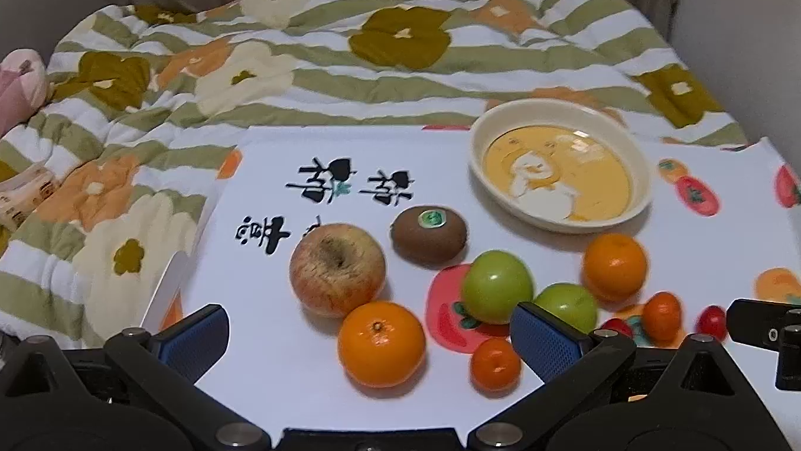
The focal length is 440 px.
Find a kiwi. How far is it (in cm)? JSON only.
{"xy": [429, 236], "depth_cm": 35.8}
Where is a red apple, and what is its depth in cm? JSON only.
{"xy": [338, 265], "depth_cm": 31.5}
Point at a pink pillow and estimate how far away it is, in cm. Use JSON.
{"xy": [13, 91], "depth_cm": 78.2}
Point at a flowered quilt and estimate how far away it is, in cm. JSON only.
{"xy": [157, 94], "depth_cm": 102.9}
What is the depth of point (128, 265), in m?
0.66
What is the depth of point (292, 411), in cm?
29.4
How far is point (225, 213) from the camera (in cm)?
44.3
